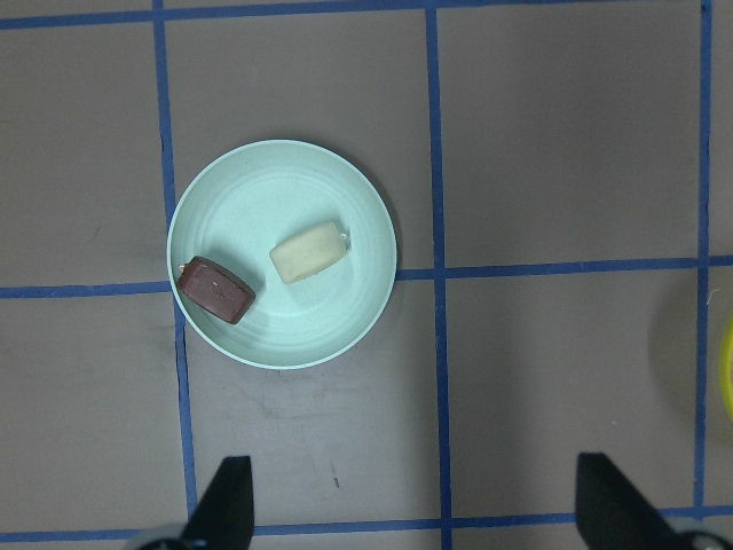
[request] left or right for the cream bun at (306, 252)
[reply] left
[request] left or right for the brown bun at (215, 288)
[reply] left
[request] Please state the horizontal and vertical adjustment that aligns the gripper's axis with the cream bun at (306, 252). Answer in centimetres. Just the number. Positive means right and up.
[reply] -6.6, 4.7
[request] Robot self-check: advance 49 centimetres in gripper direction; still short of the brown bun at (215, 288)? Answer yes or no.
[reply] No.
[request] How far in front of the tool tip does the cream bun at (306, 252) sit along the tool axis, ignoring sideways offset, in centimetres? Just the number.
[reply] 29.3
